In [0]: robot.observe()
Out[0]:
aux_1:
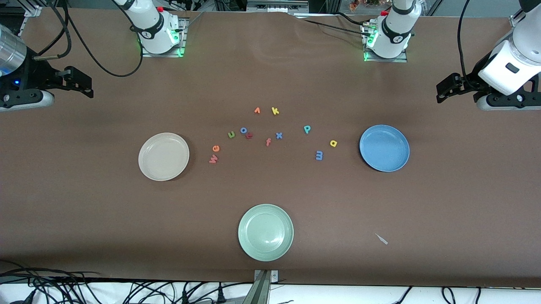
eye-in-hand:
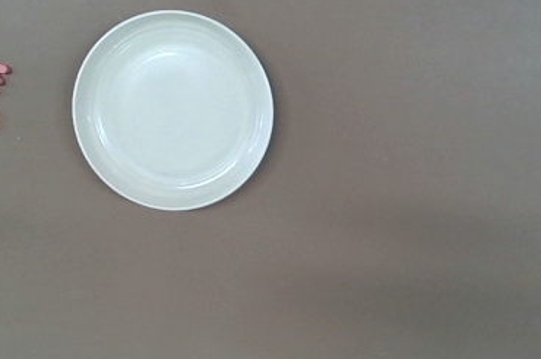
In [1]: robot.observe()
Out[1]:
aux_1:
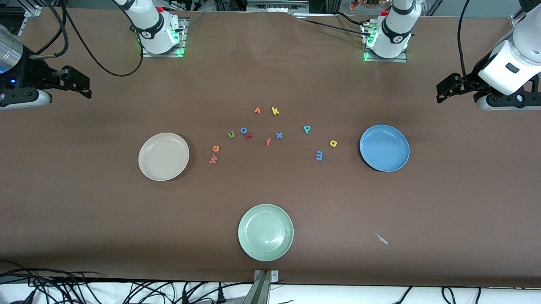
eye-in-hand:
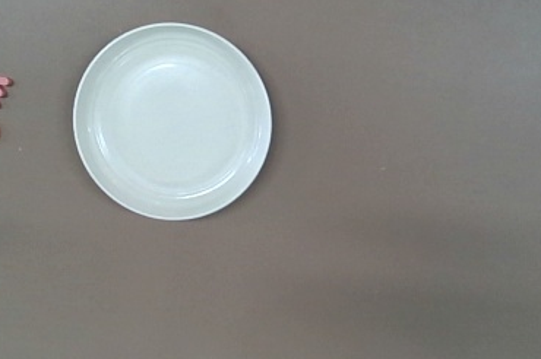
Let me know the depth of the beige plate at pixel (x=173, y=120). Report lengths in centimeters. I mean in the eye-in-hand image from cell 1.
58.7 centimeters

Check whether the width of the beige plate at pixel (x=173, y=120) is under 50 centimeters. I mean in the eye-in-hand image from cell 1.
yes

